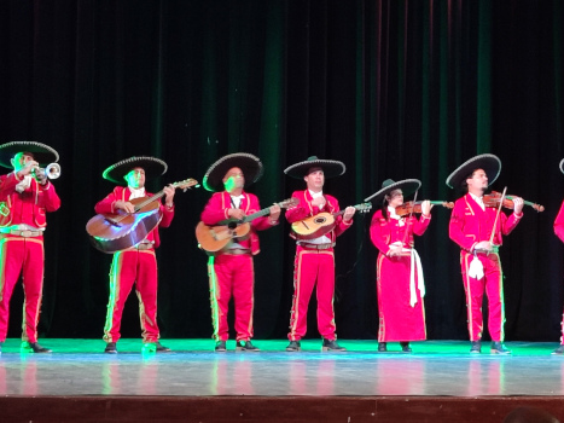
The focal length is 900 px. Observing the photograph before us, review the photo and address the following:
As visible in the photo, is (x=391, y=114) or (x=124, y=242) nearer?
(x=124, y=242)

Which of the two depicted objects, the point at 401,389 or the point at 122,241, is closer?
the point at 401,389

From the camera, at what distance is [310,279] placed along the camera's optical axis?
8.73 m

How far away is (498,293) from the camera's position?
27.9 ft

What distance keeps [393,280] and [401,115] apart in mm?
2542

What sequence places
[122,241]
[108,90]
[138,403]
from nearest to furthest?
[138,403] < [122,241] < [108,90]

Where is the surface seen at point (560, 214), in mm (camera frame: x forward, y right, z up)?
(8852, 2732, -30)

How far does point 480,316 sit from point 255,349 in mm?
2145

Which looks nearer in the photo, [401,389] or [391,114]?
[401,389]

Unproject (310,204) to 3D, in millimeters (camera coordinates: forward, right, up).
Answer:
(8790, 283, 65)

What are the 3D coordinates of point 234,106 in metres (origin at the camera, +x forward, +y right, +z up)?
(10.36, -0.54, 1.21)

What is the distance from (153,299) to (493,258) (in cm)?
322

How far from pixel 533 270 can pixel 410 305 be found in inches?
101

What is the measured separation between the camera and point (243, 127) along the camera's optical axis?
10375 mm

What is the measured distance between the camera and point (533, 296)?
10686 millimetres

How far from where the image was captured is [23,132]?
987 centimetres

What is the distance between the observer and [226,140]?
407 inches

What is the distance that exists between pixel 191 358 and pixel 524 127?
17.8 feet

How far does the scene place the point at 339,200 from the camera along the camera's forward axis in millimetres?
10557

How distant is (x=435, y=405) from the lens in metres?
4.76

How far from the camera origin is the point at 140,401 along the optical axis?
180 inches

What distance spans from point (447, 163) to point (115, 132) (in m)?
3.91

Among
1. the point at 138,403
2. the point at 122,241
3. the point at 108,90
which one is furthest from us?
the point at 108,90
